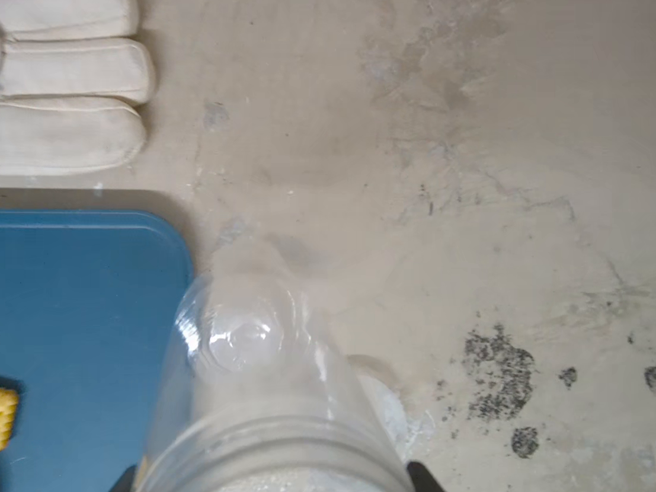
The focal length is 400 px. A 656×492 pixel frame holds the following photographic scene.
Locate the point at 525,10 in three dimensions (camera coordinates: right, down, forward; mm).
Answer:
(126, -144, 294)

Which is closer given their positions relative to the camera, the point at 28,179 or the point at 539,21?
the point at 28,179

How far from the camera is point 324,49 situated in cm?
26.4

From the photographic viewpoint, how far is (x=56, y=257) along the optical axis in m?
0.217

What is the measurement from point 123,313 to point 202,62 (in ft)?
0.504

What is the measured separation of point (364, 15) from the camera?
271 millimetres

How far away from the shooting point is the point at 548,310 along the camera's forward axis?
28.3cm

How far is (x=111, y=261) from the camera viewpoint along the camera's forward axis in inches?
8.79

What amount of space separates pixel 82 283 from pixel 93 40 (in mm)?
133

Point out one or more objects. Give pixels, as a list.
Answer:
- clear jar [255, 401]

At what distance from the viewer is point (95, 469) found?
215mm

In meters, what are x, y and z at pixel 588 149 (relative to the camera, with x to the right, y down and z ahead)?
(0.167, -0.058, 0.295)

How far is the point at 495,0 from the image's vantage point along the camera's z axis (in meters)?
0.290

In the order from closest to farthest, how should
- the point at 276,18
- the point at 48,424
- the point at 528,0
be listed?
the point at 48,424
the point at 276,18
the point at 528,0

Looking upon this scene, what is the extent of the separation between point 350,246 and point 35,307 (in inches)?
7.70

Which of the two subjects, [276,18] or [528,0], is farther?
[528,0]

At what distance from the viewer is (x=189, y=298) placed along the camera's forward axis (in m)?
0.228

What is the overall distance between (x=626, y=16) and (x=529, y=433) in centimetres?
26.7
